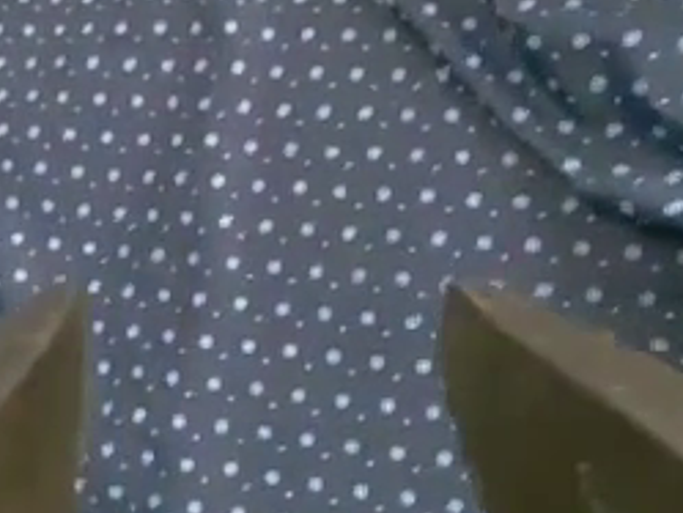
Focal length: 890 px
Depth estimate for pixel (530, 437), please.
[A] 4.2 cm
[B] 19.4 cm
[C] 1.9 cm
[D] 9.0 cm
[D]
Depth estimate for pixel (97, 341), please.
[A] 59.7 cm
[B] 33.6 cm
[B]
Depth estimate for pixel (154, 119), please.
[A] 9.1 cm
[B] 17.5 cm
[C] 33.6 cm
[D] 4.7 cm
[C]
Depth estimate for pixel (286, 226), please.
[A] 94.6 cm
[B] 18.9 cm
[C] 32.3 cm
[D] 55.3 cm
[C]
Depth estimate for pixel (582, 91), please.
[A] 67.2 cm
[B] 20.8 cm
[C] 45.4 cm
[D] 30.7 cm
[D]
